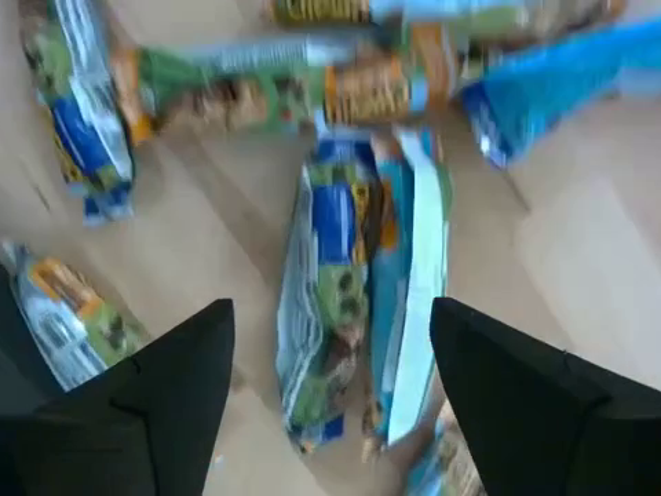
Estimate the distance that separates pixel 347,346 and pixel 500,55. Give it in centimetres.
Around 11.8cm.
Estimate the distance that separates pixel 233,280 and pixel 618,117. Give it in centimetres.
Around 17.1cm.
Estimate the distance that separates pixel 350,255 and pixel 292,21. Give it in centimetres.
Around 9.2cm.
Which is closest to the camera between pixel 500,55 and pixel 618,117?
Closer: pixel 500,55
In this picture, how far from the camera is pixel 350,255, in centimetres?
Estimated at 16.9cm.
